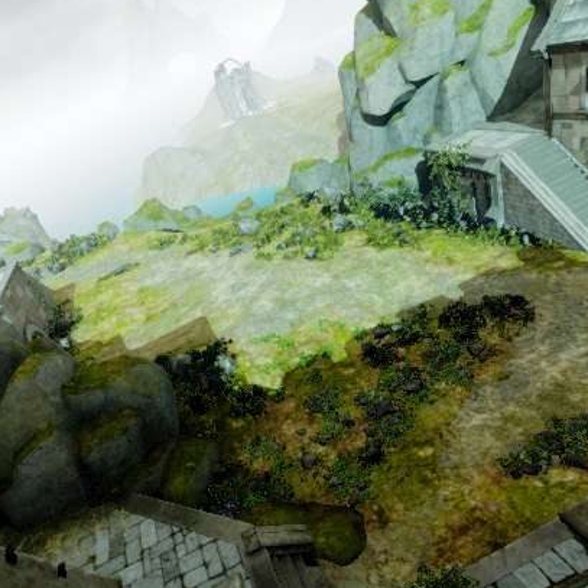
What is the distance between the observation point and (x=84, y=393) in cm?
1609

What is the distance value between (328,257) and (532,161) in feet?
33.8

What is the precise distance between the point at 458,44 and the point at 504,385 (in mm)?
20140

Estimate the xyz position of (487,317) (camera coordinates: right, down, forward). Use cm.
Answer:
(768, 103, 2003)

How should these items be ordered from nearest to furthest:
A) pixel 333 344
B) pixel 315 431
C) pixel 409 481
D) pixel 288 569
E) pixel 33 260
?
pixel 288 569, pixel 409 481, pixel 315 431, pixel 333 344, pixel 33 260

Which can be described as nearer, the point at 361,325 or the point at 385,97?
the point at 361,325

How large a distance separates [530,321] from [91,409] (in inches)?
673

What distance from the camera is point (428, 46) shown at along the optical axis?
27881 millimetres

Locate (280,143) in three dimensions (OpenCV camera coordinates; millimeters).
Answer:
(-2369, -21906, 70270)

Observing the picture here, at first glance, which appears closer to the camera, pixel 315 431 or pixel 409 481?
pixel 409 481

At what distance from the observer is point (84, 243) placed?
42.7 meters

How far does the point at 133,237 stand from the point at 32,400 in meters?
29.6

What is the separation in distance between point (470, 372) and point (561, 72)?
1409 cm

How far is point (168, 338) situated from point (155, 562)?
506 inches

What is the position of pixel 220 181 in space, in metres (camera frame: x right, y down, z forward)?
(-12.05, -17.70, 73.88)

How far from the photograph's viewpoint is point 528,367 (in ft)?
56.3

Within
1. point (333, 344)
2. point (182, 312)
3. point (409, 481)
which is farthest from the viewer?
point (182, 312)

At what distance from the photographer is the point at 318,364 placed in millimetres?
19935

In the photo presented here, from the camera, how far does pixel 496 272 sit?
22.6 metres

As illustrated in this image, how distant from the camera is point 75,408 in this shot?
16092 mm

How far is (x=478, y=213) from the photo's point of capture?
89.4 feet

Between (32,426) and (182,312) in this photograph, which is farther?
(182,312)

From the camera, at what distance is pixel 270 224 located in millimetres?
33234
